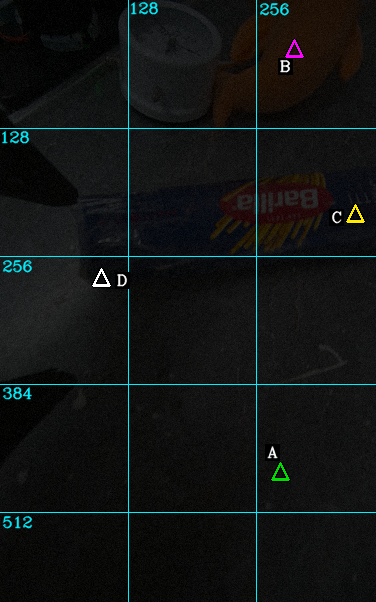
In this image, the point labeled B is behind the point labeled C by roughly 1.2 in.
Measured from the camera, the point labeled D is 5.3 in away.
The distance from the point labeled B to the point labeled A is 13.8 in.
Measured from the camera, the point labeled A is 5.9 in away.
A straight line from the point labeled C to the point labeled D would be 7.1 in long.
